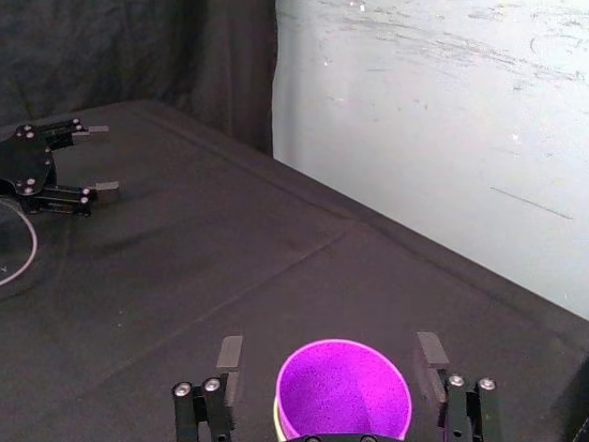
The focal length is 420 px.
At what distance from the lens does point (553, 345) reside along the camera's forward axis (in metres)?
0.340

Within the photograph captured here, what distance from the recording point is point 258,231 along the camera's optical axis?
18.56 inches

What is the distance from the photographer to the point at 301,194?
54.2 centimetres

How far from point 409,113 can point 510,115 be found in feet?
0.580

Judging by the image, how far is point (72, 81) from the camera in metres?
0.748

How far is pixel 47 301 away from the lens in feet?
1.238

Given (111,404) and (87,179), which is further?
(87,179)

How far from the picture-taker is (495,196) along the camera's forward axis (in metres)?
0.665

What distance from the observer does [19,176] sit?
1.153ft

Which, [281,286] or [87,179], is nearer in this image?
[281,286]

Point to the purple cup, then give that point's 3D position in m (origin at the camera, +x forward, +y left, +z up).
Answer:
(344, 397), at (0.212, -0.025, -0.089)

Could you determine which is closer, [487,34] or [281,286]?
[281,286]

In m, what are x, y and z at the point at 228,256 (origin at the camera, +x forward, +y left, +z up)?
(0.436, 0.067, -0.036)

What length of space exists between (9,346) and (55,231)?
0.160m

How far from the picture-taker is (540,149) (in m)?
0.586

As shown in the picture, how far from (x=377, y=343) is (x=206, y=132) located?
494 mm

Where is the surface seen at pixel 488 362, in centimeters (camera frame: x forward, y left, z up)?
(32.7, -15.3, -11.1)

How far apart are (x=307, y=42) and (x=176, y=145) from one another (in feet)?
1.251
